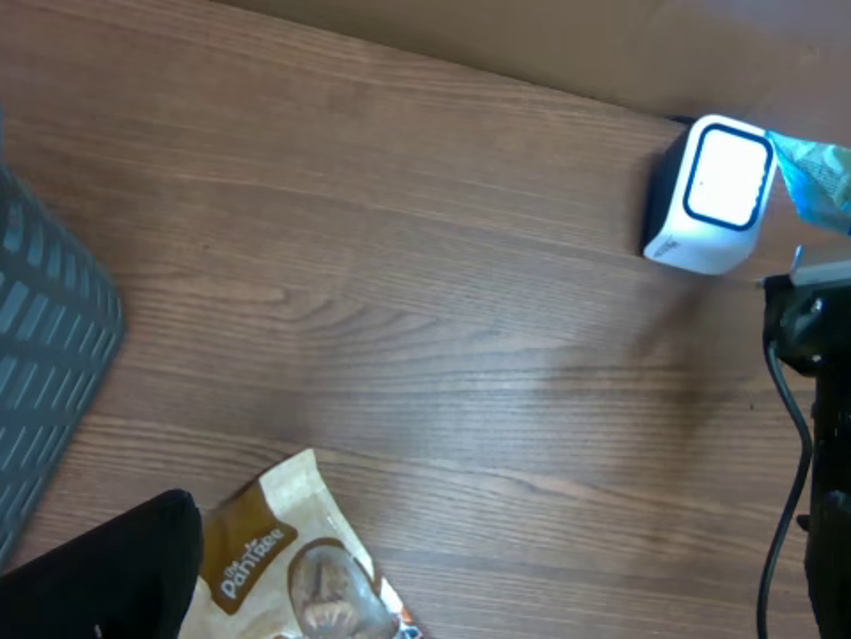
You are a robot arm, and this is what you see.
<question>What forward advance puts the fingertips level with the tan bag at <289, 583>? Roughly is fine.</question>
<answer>21 centimetres</answer>
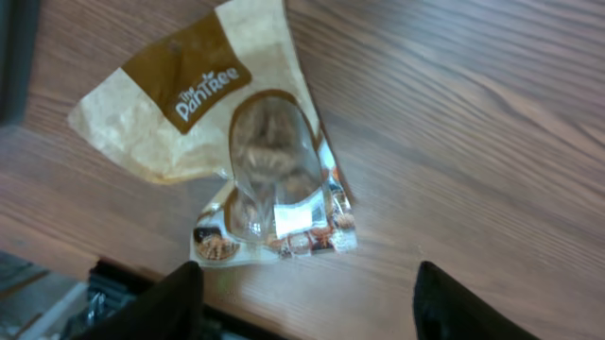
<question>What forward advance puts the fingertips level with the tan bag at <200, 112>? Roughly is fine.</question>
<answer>15 centimetres</answer>
